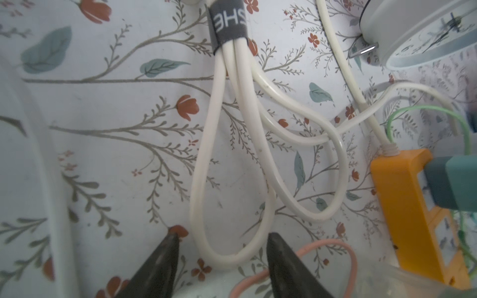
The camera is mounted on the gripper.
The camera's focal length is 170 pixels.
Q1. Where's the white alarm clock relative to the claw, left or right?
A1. Right.

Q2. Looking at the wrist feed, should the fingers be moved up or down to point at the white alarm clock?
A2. Up.

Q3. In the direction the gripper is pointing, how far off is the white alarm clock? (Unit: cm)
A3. 10.6 centimeters.

